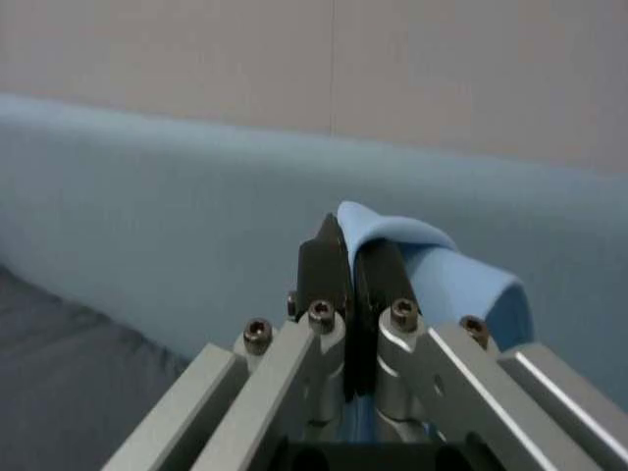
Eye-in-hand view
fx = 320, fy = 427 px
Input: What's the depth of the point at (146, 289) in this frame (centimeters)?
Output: That's 71.8 centimeters.
